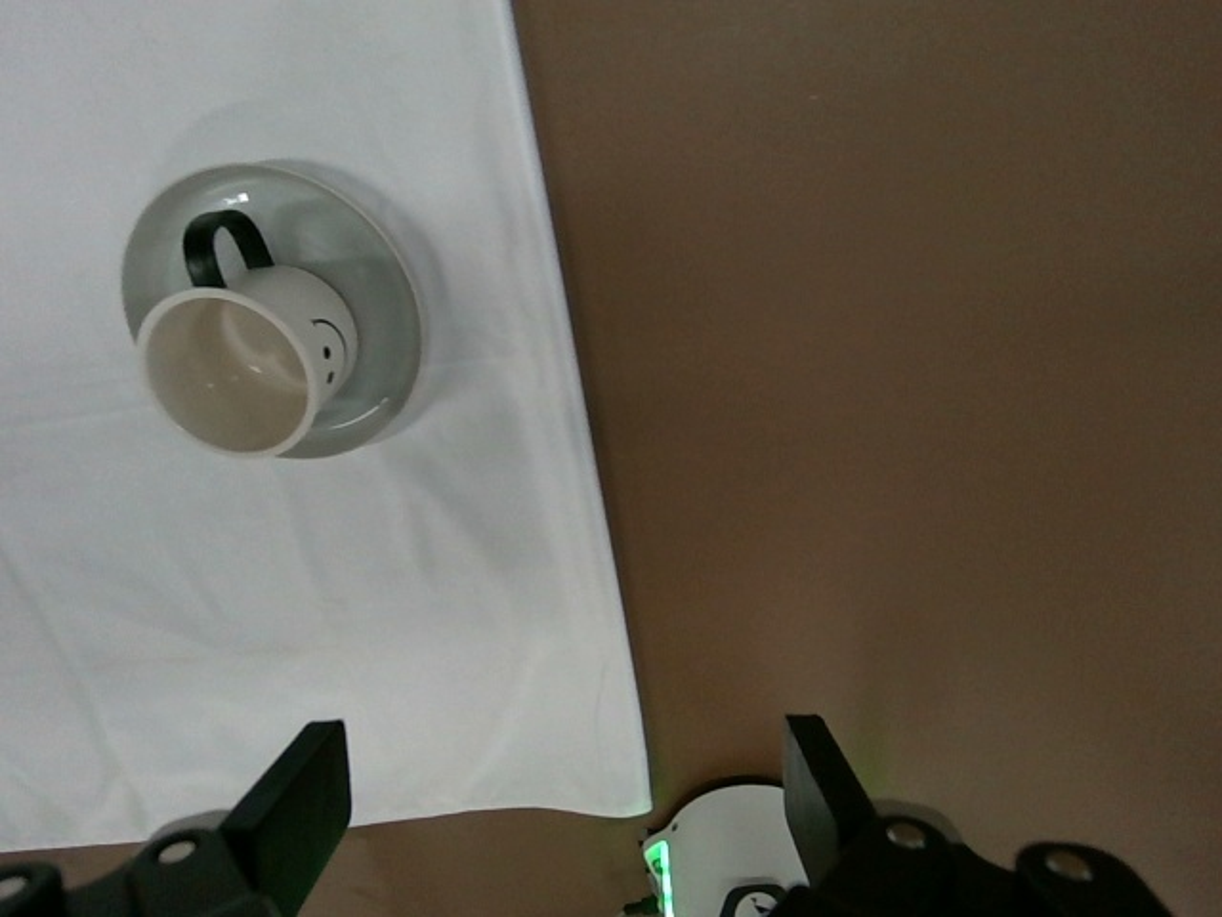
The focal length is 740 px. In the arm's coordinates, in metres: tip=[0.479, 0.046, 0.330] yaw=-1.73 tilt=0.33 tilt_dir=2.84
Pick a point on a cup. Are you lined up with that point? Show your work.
Cup: pixel (243, 358)
Going straight down, the gripper lands at: (618, 330)
Error right in the image: about -0.239 m
Error up in the image: about -0.015 m
Image right, in the arm's axes = (cos(yaw), sin(yaw)) = (cos(-1.73), sin(-1.73)) = (-0.159, -0.987)
Image up, in the arm's axes = (-sin(yaw), cos(yaw)) = (0.987, -0.159)
Move = error right * image right + error up * image up = -0.239 * (-0.159, -0.987) + (-0.015) * (0.987, -0.159) = (0.023, 0.238) m
Target = tip + move = (0.479, 0.046) + (0.023, 0.238) = (0.502, 0.284) m
Length of the move = sqrt(0.023^2 + 0.238^2) = 0.239 m
Lined up (within 0.02 m)? 0.239 >= 0.02, so no
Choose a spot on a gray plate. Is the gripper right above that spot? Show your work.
Gray plate: pixel (316, 230)
Going straight down, the gripper lands at: (618, 330)
Error right in the image: about -0.176 m
Error up in the image: about 0.063 m
Image right, in the arm's axes = (cos(yaw), sin(yaw)) = (cos(-1.73), sin(-1.73)) = (-0.159, -0.987)
Image up, in the arm's axes = (-sin(yaw), cos(yaw)) = (0.987, -0.159)
Move = error right * image right + error up * image up = -0.176 * (-0.159, -0.987) + 0.063 * (0.987, -0.159) = (0.090, 0.164) m
Target = tip + move = (0.479, 0.046) + (0.090, 0.164) = (0.569, 0.210) m
Length of the move = sqrt(0.090^2 + 0.164^2) = 0.187 m
Lined up (within 0.02 m)? 0.187 >= 0.02, so no
